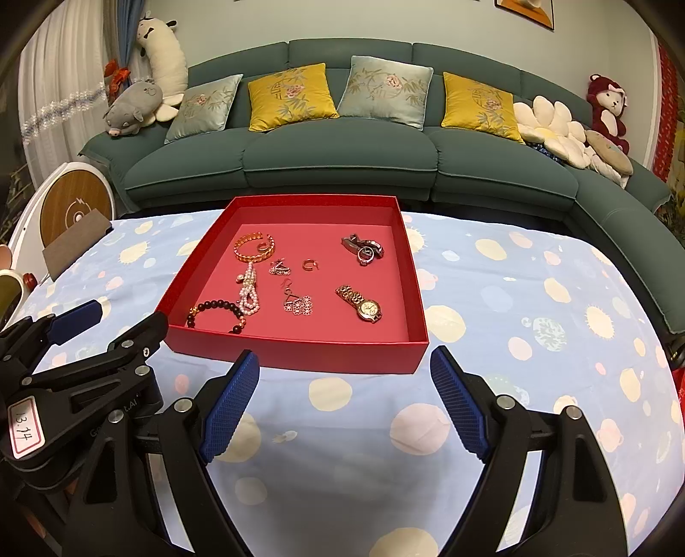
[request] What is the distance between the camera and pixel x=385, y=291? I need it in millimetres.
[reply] 284
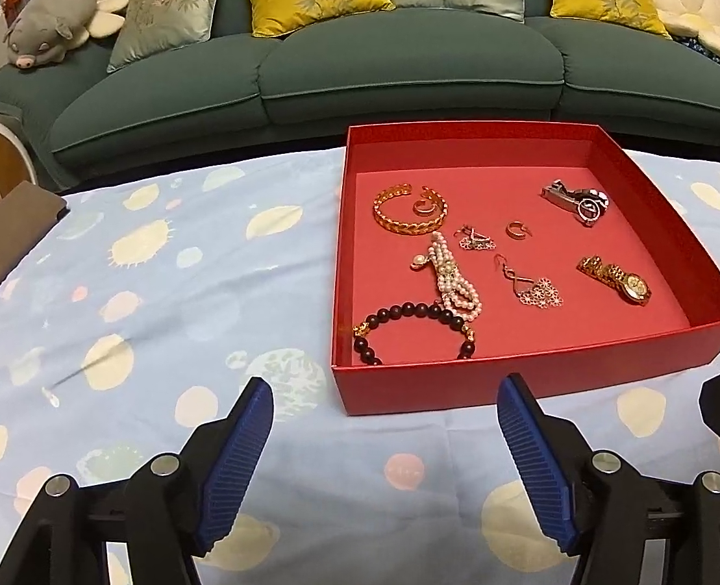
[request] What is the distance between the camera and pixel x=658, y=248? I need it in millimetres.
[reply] 243
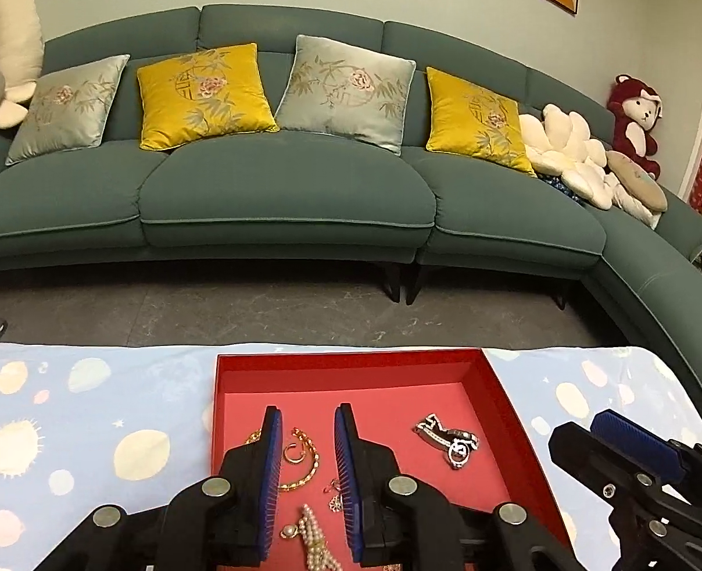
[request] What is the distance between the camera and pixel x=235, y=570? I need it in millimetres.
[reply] 170
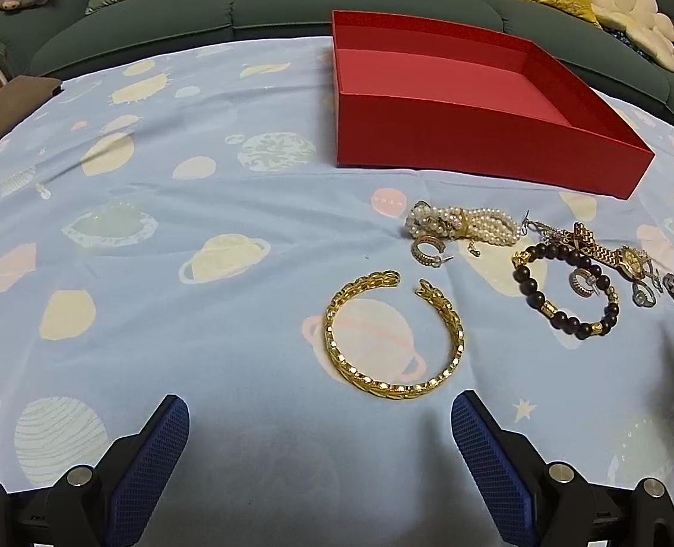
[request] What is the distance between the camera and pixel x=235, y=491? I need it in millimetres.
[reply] 110
